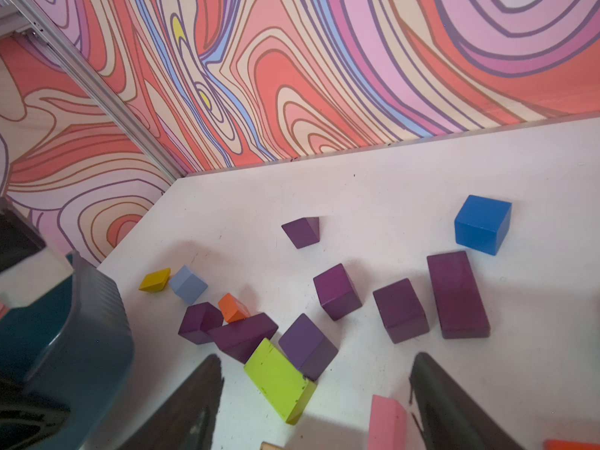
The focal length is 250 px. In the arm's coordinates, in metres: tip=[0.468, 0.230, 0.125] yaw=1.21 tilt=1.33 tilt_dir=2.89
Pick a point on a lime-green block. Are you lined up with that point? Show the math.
Lime-green block: pixel (287, 388)
Going straight down, the gripper lands at: (374, 424)
Offset right in the picture ≈ -0.069 m
Offset up in the picture ≈ 0.029 m
Picture right, in the arm's axes = (cos(yaw), sin(yaw)) = (cos(1.21), sin(1.21)) = (0.353, 0.936)
Picture up, in the arm's axes = (-sin(yaw), cos(yaw)) = (-0.936, 0.353)
Move = offset right × picture right + offset up × picture up = -0.069 × (0.353, 0.936) + 0.029 × (-0.936, 0.353) = (-0.052, -0.054) m
New position = tip + move = (0.468, 0.230) + (-0.052, -0.054) = (0.416, 0.176) m
Distance to move = √((-0.052)² + (-0.054)²) = 0.075 m
Lined up (within 0.02 m)? 0.075 ≥ 0.02, so no
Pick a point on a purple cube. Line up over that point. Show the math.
Purple cube: pixel (401, 311)
Going straight down, the gripper lands at: (374, 424)
Offset right in the picture ≈ 0.030 m
Offset up in the picture ≈ 0.058 m
Picture right, in the arm's axes = (cos(yaw), sin(yaw)) = (cos(1.21), sin(1.21)) = (0.353, 0.936)
Picture up, in the arm's axes = (-sin(yaw), cos(yaw)) = (-0.936, 0.353)
Move = offset right × picture right + offset up × picture up = 0.030 × (0.353, 0.936) + 0.058 × (-0.936, 0.353) = (-0.044, 0.049) m
New position = tip + move = (0.468, 0.230) + (-0.044, 0.049) = (0.424, 0.279) m
Distance to move = √((-0.044)² + 0.049²) = 0.066 m
Lined up already (within 0.02 m)? 0.066 ≥ 0.02, so no
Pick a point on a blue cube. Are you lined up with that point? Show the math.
Blue cube: pixel (484, 214)
Going straight down, the gripper lands at: (374, 424)
Offset right in the picture ≈ 0.110 m
Offset up in the picture ≈ 0.116 m
Picture right, in the arm's axes = (cos(yaw), sin(yaw)) = (cos(1.21), sin(1.21)) = (0.353, 0.936)
Picture up, in the arm's axes = (-sin(yaw), cos(yaw)) = (-0.936, 0.353)
Move = offset right × picture right + offset up × picture up = 0.110 × (0.353, 0.936) + 0.116 × (-0.936, 0.353) = (-0.070, 0.144) m
New position = tip + move = (0.468, 0.230) + (-0.070, 0.144) = (0.398, 0.374) m
Distance to move = √((-0.070)² + 0.144²) = 0.160 m
Lined up (within 0.02 m)? 0.160 ≥ 0.02, so no
